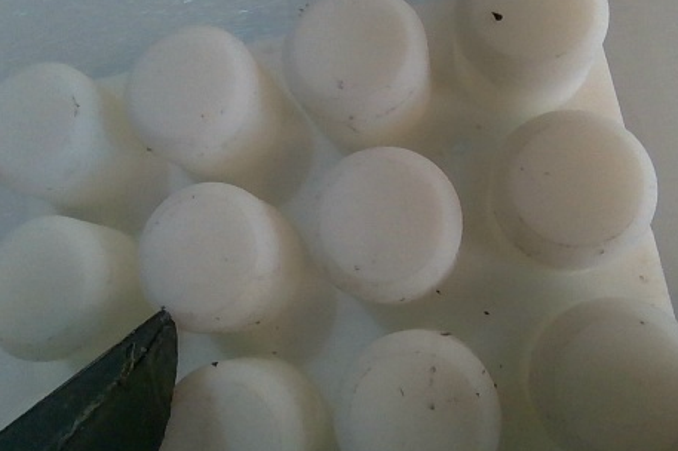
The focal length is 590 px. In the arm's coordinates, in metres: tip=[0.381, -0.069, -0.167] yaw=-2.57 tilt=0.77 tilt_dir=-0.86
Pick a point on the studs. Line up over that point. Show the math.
Studs: at (384, 223)
Going straight down, the gripper lands at: (423, 345)
Offset right in the picture ~ -0.006 m
Offset up in the picture ~ 0.019 m
Picture right, in the arm's axes = (cos(yaw), sin(yaw)) = (cos(-2.57), sin(-2.57)) = (-0.841, -0.541)
Picture up, in the arm's axes = (-sin(yaw), cos(yaw)) = (0.541, -0.841)
Move = offset right * picture right + offset up * picture up = -0.006 * (-0.841, -0.541) + 0.019 * (0.541, -0.841) = (0.015, -0.013) m
New position = tip + move = (0.381, -0.069) + (0.015, -0.013) = (0.396, -0.082) m
Distance to move = sqrt(0.015**2 + (-0.013)**2) = 0.01985 m
Already lined up (within 0.02 m)? 0.01985 < 0.02, so yes
